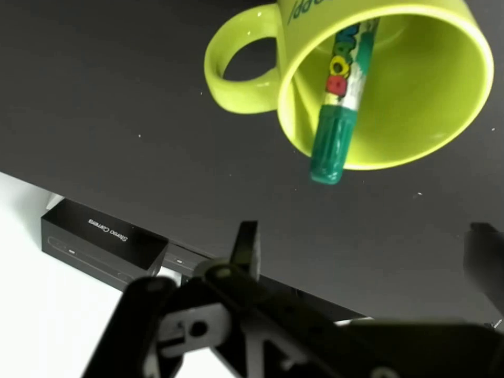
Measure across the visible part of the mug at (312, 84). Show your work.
Physical size ≈ 12.0 cm
Opposite edges: (208, 84), (491, 84)
Apparent size = 491 − 208 = 283 px
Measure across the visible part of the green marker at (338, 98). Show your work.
Physical size ≈ 1.5 cm
Opposite edges: (325, 95), (359, 103)
Apparent size = √((359 − 325)² + (103 − 95)²) = 35 px
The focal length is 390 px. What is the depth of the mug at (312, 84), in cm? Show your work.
Distance from the camera = focal length × physical size / apparent size = 390 × 12.0 / 283 = 16.5 cm
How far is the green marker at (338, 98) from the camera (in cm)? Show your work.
Distance from the camera = focal length × physical size / apparent size = 390 × 1.5 / 35 = 16.7 cm
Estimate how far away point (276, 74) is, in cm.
16.6
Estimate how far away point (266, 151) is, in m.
0.323
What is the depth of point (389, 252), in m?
0.486
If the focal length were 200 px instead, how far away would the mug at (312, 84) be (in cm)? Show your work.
Distance from the camera = focal length × physical size / apparent size = 200 × 12.0 / 283 = 8.5 cm
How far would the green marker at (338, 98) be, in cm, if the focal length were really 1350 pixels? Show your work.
Distance from the camera = focal length × physical size / apparent size = 1350 × 1.5 / 35 = 57.9 cm
